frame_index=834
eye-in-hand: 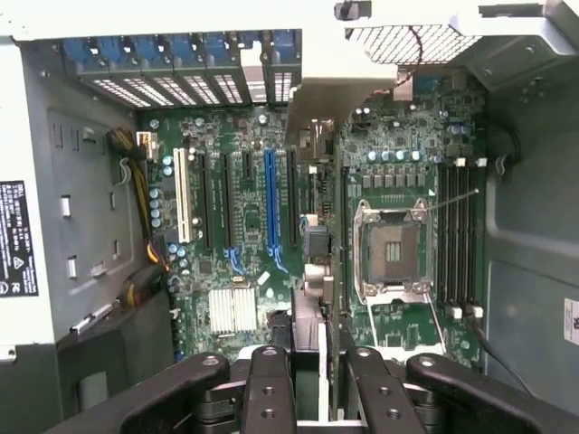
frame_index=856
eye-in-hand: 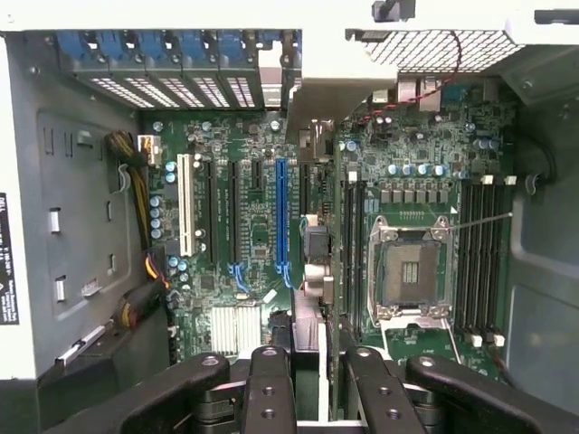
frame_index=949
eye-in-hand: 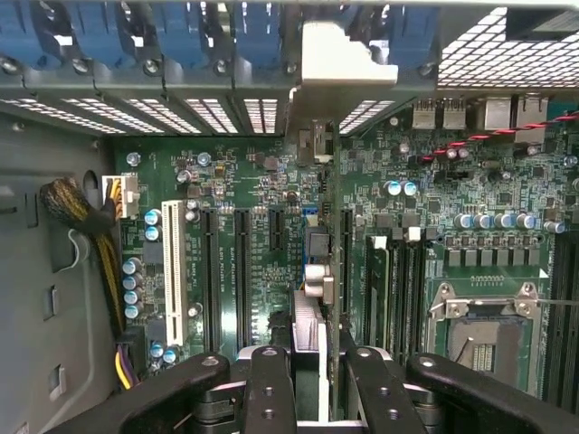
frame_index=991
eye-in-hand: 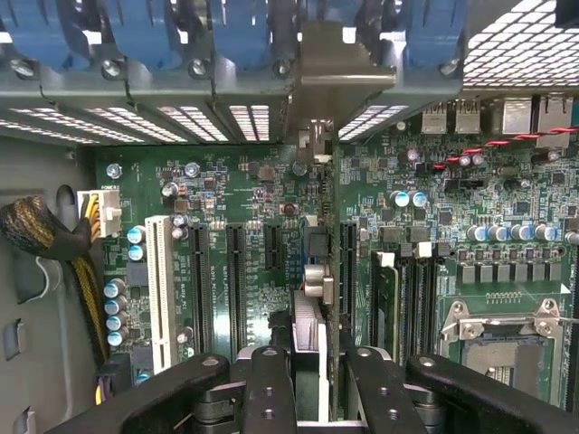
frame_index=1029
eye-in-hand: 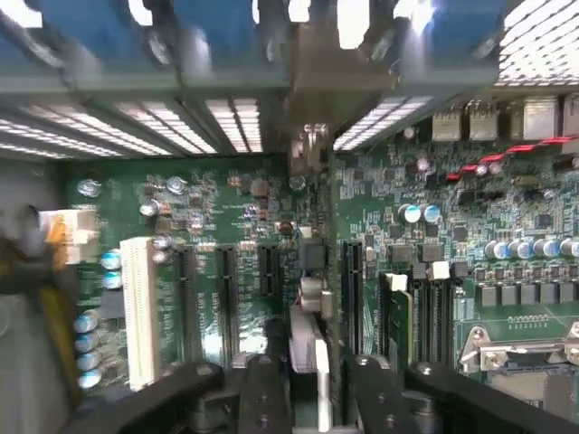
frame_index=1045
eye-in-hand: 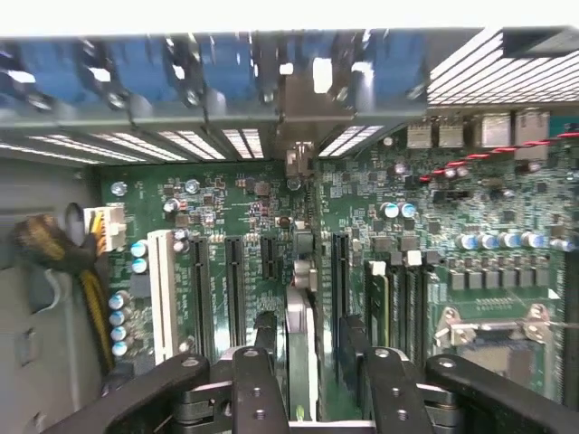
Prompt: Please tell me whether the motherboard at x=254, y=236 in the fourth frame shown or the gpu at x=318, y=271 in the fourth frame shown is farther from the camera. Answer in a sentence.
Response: Between the motherboard at x=254, y=236 in the fourth frame shown and the gpu at x=318, y=271 in the fourth frame shown, the more distant from the lens is the motherboard.

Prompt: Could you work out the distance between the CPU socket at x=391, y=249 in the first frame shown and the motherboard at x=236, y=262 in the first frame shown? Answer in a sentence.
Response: As the crow flies, the CPU socket at x=391, y=249 in the first frame shown to the motherboard at x=236, y=262 in the first frame shown is 15.0 centimeters.

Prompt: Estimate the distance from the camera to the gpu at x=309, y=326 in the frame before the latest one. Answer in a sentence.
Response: The camera's distance to the gpu at x=309, y=326 in the frame before the latest one comes out to 13.0 centimeters.

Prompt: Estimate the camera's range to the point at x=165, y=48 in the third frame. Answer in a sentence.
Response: Measured from the camera, the point at x=165, y=48 in the third frame is 9.3 centimeters away.

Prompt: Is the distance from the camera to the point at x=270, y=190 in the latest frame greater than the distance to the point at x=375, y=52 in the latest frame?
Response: yes

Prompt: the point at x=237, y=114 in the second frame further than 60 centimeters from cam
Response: no

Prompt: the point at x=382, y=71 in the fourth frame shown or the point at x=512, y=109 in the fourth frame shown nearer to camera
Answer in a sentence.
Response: Between the point at x=382, y=71 in the fourth frame shown and the point at x=512, y=109 in the fourth frame shown, the one closer to the camera is the point at x=382, y=71 in the fourth frame shown.

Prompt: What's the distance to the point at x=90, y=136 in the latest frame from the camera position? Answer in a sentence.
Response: Relative to the camera, the point at x=90, y=136 in the latest frame sits at a depth of 11.4 centimeters.

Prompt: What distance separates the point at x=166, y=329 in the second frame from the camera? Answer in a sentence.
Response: The depth of the point at x=166, y=329 in the second frame is 30.7 centimeters.

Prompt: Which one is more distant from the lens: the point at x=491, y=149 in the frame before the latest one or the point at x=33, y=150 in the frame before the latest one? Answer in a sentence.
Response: Comparing how far the point at x=491, y=149 in the frame before the latest one and the point at x=33, y=150 in the frame before the latest one are from the camera, the farther is the point at x=491, y=149 in the frame before the latest one.

